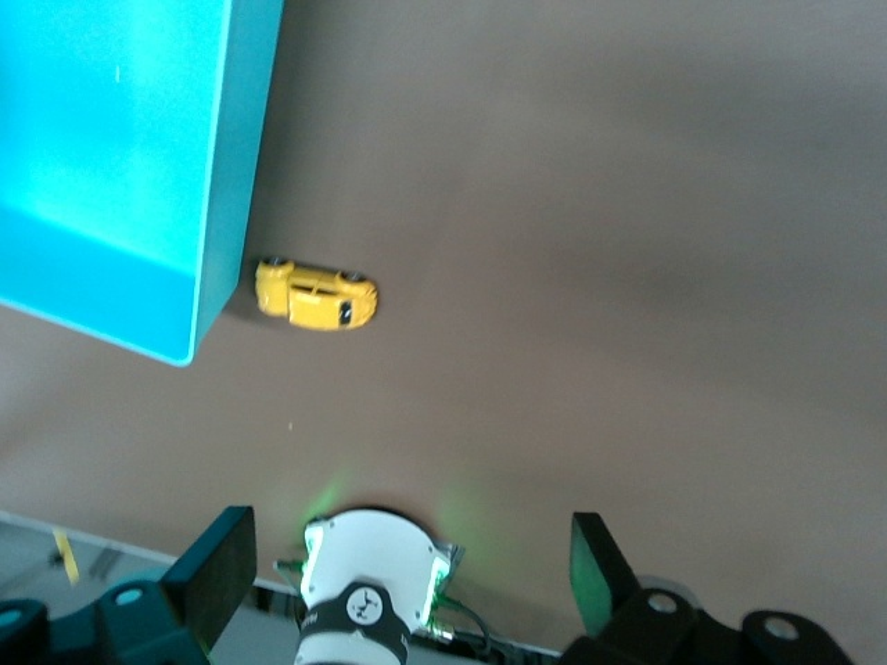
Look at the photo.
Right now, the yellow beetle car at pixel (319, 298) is 31 cm from the gripper tips.
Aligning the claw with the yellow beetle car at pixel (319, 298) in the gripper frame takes 10 cm left and 7 cm up.
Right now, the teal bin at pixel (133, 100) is 41 cm from the gripper tips.
